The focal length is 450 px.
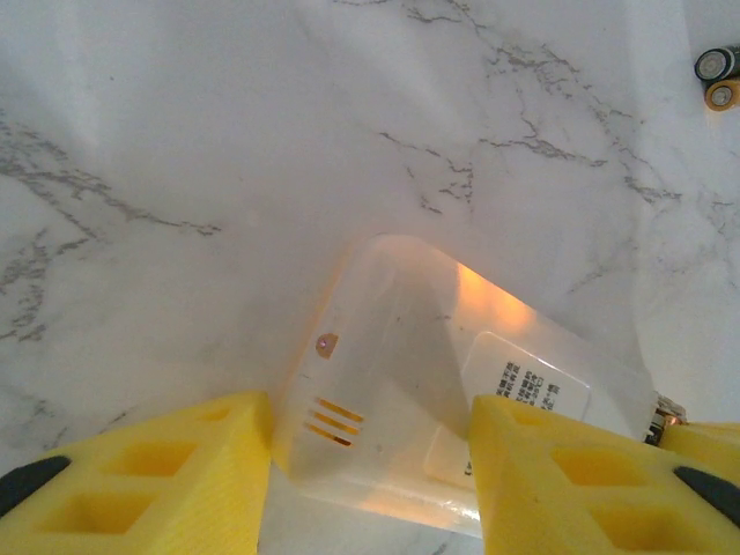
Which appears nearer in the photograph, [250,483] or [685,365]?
[250,483]

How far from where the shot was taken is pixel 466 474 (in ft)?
0.308

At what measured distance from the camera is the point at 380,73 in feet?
0.328

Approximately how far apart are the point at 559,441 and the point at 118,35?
10.0 cm

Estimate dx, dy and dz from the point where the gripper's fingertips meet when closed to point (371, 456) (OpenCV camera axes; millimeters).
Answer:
(0, 5, -9)

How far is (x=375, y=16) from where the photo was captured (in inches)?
3.87

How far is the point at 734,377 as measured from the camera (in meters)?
0.174

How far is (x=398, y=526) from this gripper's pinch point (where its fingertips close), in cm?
3.6

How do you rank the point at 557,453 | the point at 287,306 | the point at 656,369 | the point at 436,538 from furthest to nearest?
the point at 656,369, the point at 436,538, the point at 287,306, the point at 557,453

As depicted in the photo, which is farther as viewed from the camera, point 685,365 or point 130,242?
point 685,365

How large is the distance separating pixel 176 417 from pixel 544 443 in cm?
6.1

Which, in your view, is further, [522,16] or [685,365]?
[685,365]

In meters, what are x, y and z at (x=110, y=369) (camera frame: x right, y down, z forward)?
(-0.046, 0.017, 0.080)

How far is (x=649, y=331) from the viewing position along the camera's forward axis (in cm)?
14.8

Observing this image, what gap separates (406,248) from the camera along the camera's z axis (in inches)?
3.72

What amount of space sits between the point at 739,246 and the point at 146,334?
202mm

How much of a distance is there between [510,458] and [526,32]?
105 millimetres

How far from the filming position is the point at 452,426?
9.2cm

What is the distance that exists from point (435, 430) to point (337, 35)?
0.084 meters

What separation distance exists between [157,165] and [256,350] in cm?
4.0

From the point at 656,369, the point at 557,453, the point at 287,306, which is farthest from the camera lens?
the point at 656,369

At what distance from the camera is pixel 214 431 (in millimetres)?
73

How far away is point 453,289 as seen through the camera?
0.093m

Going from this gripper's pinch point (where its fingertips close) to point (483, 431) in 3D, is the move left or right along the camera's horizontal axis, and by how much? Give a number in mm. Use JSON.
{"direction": "right", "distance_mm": 21}

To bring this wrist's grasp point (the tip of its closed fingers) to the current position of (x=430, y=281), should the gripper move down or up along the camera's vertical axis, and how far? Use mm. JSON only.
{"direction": "up", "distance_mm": 28}

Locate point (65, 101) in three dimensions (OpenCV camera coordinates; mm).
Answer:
(-51, -29, 75)

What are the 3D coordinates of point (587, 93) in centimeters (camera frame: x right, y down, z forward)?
(6.3, -5.2, 12.9)
